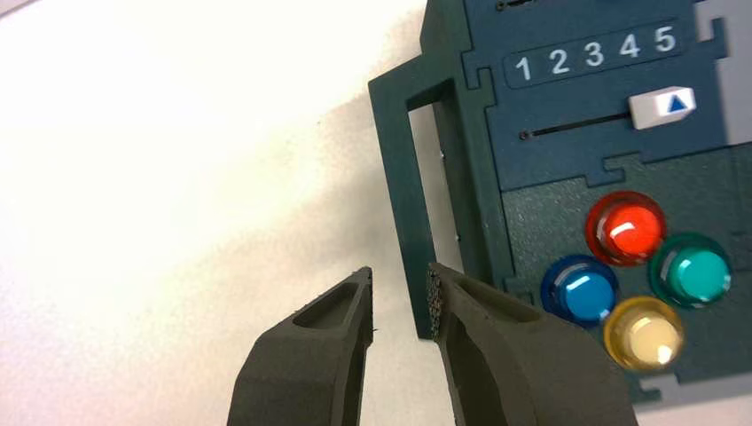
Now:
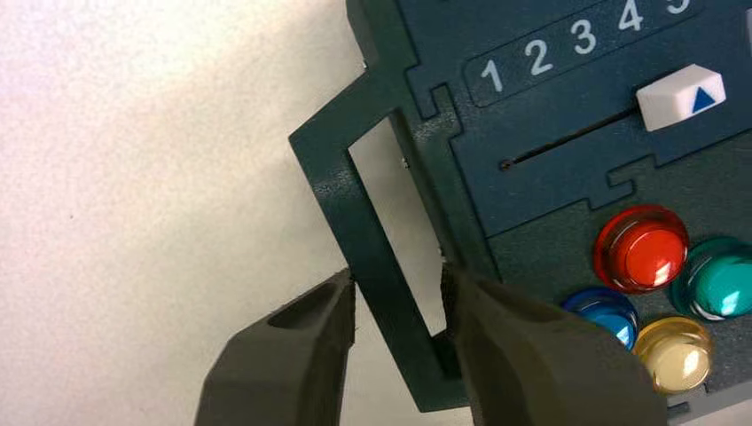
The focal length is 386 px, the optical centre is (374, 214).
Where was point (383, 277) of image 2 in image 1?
moved
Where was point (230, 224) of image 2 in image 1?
out of view
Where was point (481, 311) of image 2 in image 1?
on the gripper
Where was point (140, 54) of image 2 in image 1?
hidden
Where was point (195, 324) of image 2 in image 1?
out of view
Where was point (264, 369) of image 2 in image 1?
on the gripper
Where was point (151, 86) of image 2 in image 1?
hidden
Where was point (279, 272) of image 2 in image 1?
out of view
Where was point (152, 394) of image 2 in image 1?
out of view
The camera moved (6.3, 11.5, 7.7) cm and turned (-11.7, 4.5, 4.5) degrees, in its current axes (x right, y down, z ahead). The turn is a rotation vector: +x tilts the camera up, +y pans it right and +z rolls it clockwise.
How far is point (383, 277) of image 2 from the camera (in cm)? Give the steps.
In image 1: it moved, so can't triangulate
Depth ≈ 13.5 cm
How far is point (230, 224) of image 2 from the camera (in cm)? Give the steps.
In image 1: out of view, so can't triangulate
Depth ≈ 21.8 cm
